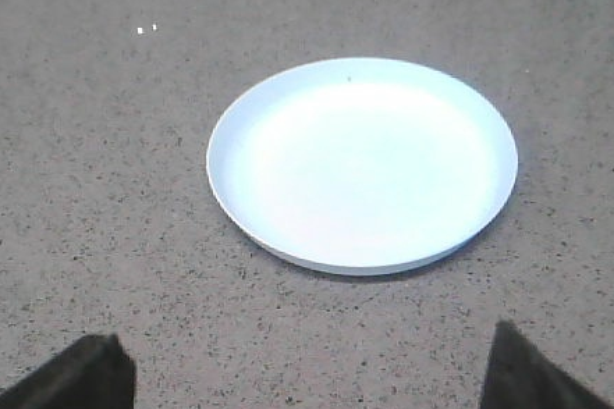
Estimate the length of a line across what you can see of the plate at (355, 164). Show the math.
Physical size: about 18.1 cm
Opposite edges: (208, 166), (517, 166)
Size in pixels = 517 - 208 = 309 px
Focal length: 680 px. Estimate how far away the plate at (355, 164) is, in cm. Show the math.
Depth = focal length * physical size / size in pixels = 680 * 18.1 / 309 = 39.8 cm
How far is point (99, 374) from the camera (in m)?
0.102
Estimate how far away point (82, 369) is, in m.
0.097
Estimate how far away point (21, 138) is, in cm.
45.9
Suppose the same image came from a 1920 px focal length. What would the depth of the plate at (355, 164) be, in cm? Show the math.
Depth = focal length * physical size / size in pixels = 1920 * 18.1 / 309 = 112.5 cm
